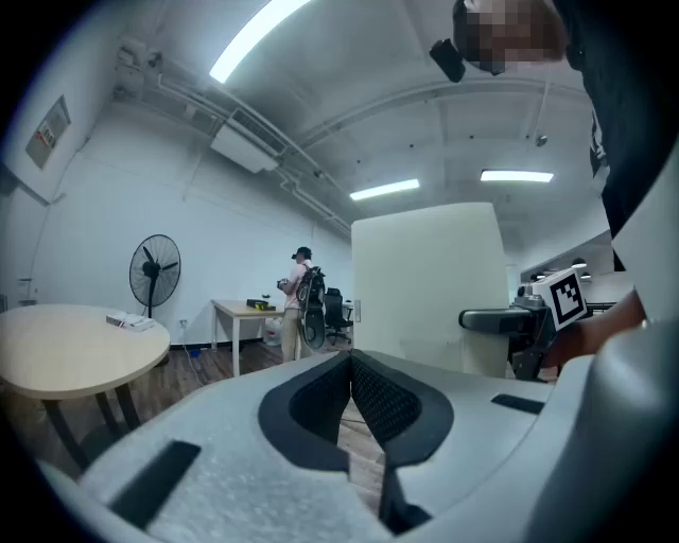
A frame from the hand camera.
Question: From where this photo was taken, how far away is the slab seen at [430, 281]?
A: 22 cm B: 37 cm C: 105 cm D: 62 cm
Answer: A

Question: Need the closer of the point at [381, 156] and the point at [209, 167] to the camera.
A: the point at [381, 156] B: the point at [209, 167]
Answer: B

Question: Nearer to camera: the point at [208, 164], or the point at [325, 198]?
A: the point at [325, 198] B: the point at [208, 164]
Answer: B

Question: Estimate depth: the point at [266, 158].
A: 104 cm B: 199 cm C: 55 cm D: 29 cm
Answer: B

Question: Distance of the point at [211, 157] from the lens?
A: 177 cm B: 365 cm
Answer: A

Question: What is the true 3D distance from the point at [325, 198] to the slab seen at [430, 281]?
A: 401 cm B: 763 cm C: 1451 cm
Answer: A

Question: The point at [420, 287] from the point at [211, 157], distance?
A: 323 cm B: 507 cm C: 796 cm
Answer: A

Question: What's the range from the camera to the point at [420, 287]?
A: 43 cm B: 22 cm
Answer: B

